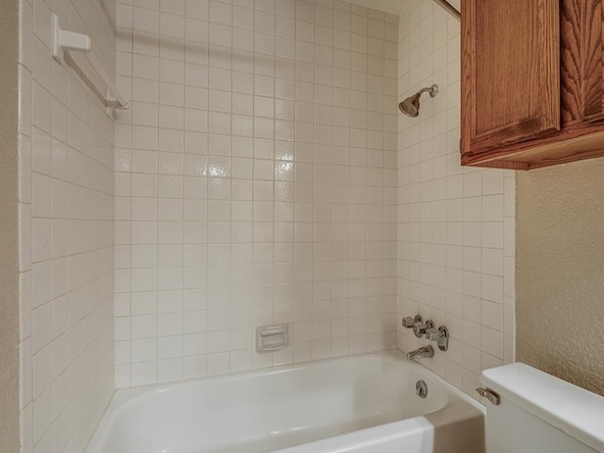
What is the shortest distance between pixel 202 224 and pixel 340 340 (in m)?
0.99

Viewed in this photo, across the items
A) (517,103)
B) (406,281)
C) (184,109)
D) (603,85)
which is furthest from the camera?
(406,281)

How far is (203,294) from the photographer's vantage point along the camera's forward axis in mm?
1584

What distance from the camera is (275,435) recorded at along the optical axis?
1615 millimetres

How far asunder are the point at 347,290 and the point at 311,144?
0.84 meters

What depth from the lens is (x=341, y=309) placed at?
5.96 feet

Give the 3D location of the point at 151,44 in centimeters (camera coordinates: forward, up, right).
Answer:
(150, 85, -70)

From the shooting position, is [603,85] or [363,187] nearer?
[603,85]

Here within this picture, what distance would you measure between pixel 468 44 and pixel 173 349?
1699 mm

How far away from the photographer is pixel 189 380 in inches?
61.5

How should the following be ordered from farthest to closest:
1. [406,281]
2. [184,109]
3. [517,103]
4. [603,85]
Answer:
[406,281]
[184,109]
[517,103]
[603,85]

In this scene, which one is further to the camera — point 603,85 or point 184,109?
point 184,109

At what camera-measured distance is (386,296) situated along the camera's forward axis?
1.90m

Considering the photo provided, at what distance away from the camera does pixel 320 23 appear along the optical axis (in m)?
1.76

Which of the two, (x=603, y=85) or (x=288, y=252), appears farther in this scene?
(x=288, y=252)

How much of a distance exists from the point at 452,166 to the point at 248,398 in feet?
4.90

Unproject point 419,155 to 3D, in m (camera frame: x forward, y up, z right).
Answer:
(1.71, 0.38, 0.63)

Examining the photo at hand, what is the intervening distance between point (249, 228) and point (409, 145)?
3.28 ft

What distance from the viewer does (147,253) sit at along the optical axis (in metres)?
1.51

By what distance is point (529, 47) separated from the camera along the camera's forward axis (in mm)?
791

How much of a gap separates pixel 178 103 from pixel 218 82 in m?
0.23

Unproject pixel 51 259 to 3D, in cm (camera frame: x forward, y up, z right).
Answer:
(84, -9, -66)

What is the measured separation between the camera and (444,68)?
5.01 ft
